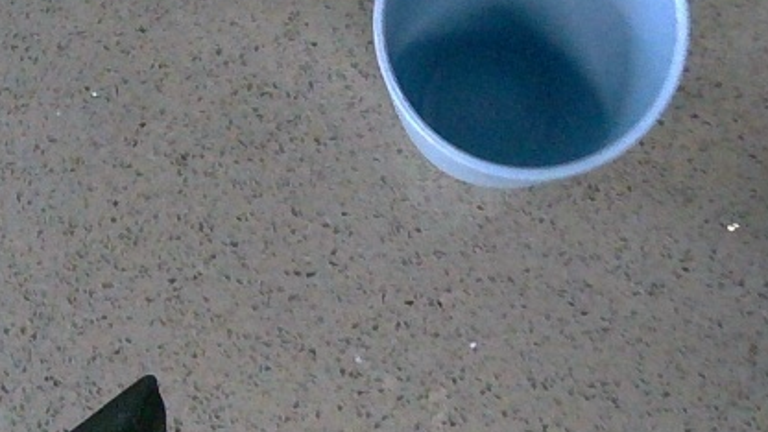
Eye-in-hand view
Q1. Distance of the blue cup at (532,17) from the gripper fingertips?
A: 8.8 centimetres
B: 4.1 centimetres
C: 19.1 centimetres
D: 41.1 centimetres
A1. C

